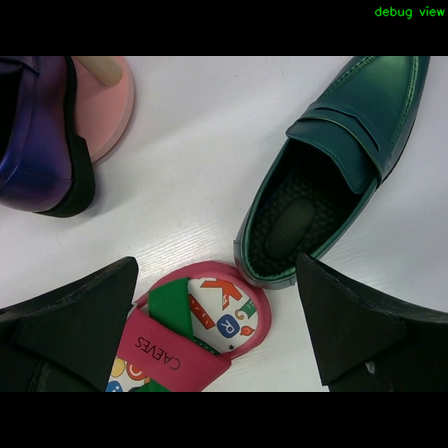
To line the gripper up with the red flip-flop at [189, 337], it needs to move one inch to the left.
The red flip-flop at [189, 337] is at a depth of ten inches.
